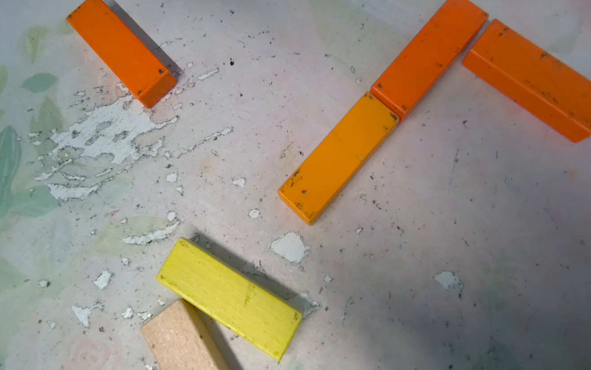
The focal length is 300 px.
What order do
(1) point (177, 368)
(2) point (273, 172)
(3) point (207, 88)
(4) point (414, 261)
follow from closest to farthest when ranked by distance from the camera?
1. (1) point (177, 368)
2. (4) point (414, 261)
3. (2) point (273, 172)
4. (3) point (207, 88)

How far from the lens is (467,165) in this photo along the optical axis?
20.4 centimetres

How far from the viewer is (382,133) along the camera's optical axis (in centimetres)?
19.8

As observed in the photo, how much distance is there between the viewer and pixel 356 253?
19.3 centimetres

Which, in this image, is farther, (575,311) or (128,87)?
(128,87)

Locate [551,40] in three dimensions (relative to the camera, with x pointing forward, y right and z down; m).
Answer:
(0.225, 0.180, -0.094)

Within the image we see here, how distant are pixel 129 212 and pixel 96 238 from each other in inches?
1.08

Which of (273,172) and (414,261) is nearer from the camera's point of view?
(414,261)

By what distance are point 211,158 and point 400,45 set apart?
0.16 meters

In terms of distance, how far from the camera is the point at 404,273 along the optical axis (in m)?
0.19

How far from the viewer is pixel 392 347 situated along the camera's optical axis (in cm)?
17.7

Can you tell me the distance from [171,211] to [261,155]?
7.3 centimetres

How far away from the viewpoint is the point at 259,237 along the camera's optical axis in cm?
20.0

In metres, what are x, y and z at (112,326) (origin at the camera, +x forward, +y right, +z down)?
(0.189, -0.121, 0.087)

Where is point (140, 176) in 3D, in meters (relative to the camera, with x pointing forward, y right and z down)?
(0.216, -0.111, -0.005)

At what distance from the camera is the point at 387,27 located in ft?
0.78

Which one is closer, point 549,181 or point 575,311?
point 575,311

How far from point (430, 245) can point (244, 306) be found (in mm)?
122

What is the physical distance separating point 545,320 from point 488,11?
0.20 m

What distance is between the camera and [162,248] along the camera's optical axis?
0.660 ft

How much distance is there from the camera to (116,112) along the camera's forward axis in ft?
0.76

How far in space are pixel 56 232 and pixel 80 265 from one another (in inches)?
1.15

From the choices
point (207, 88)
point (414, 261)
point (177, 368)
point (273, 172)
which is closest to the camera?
point (177, 368)
